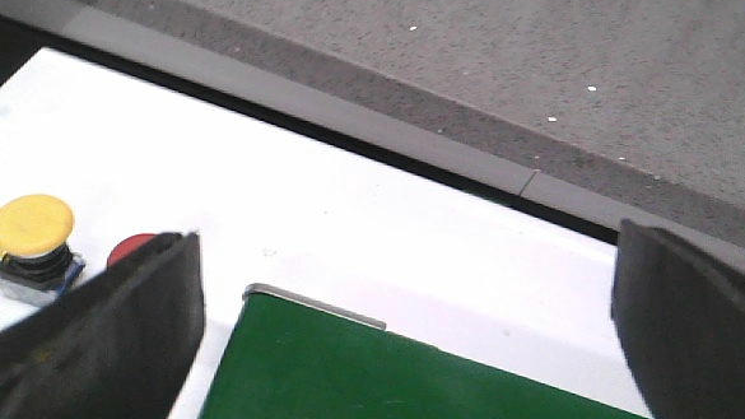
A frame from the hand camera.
**Question:** By how much, and which way, is the yellow button off to the side of the gripper?
A. left 19 cm
B. right 19 cm
**Answer:** A

**Question:** How far forward of the tool tip is the yellow button, along the tool axis?
A. 32 cm
B. 20 cm
**Answer:** B

